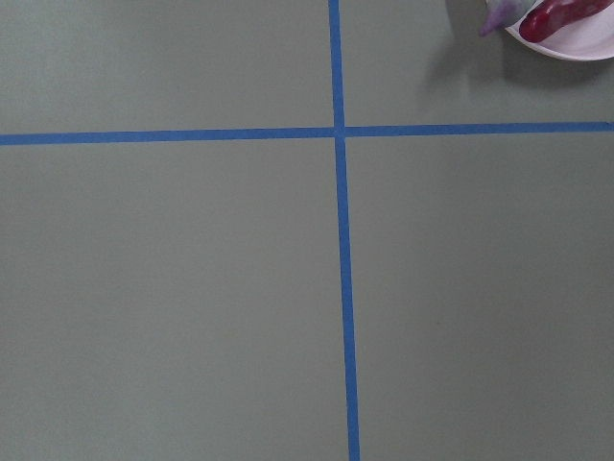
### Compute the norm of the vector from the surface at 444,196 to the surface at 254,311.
21.2 cm

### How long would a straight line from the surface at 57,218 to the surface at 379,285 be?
30.7 cm

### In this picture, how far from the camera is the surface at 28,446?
39.8 cm

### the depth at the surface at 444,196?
43.0 cm

